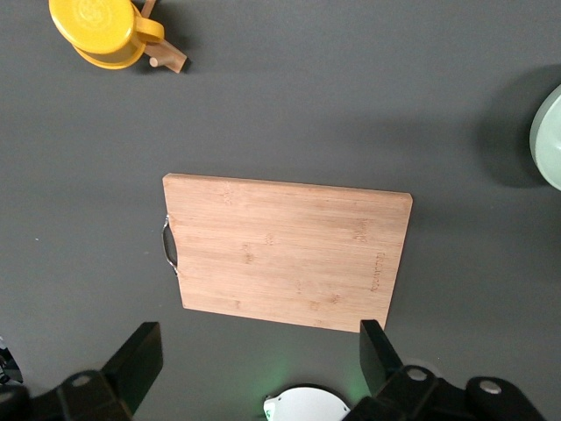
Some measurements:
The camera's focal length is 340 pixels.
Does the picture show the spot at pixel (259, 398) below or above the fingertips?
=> Below.
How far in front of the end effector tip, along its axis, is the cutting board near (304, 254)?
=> Approx. 316 millimeters.
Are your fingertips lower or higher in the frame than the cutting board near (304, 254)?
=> Lower.
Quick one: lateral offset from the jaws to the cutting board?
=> Right by 40 millimeters.
